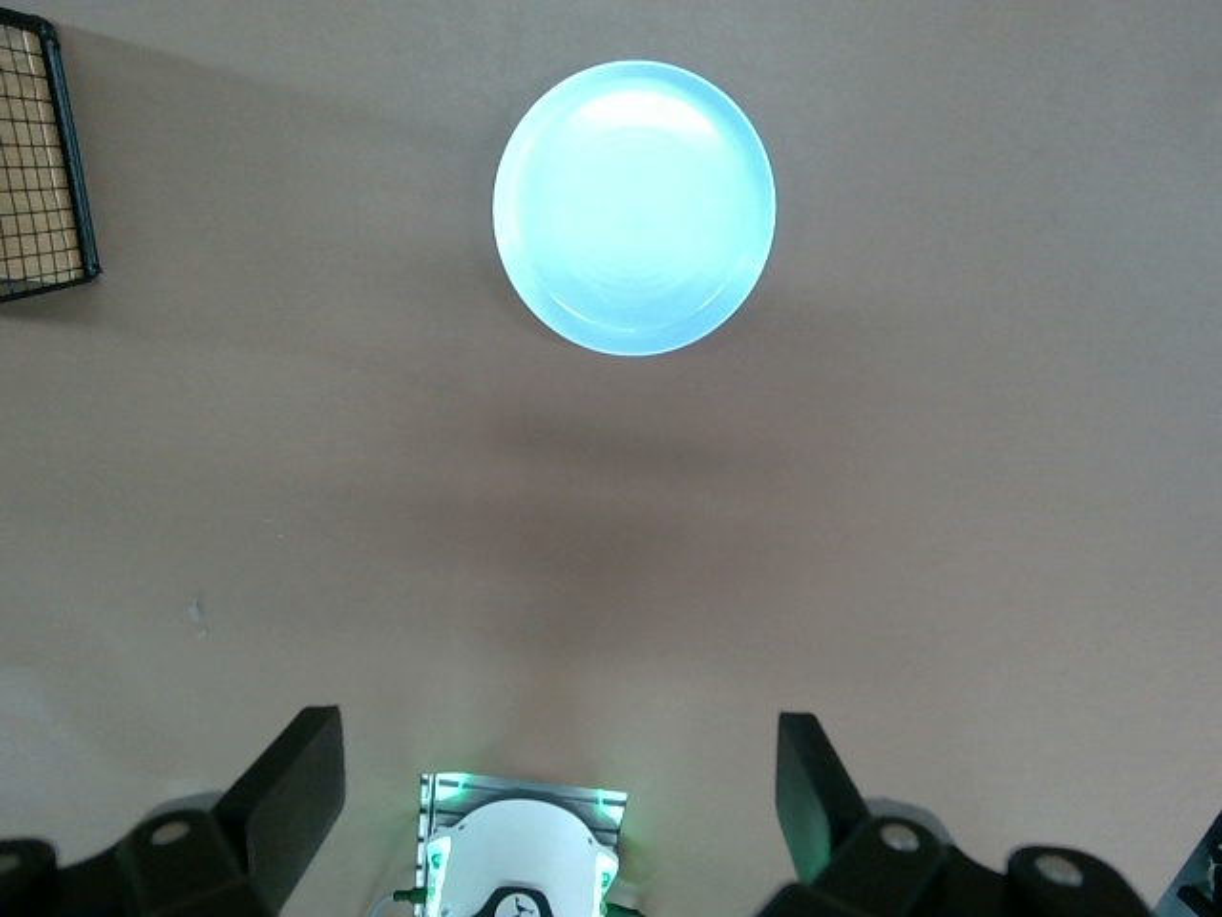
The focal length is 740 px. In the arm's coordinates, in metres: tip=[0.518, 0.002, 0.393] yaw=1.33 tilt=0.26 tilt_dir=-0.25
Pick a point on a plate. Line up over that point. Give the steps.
Plate: at (634, 195)
Spot straight below the gripper: (595, 349)
Error right in the picture ~ 0.028 m
Error up in the picture ~ 0.102 m
Picture right, in the arm's axes = (cos(yaw), sin(yaw)) = (cos(1.33), sin(1.33)) = (0.238, 0.971)
Picture up, in the arm's axes = (-sin(yaw), cos(yaw)) = (-0.971, 0.238)
Move = error right * picture right + error up * picture up = 0.028 * (0.238, 0.971) + 0.102 * (-0.971, 0.238) = (-0.092, 0.051) m
New position = tip + move = (0.518, 0.002) + (-0.092, 0.051) = (0.426, 0.053) m
Distance to move = sqrt((-0.092)**2 + 0.051**2) = 0.105 m
Lined up to begin with (within 0.02 m)? 0.105 >= 0.02, so no
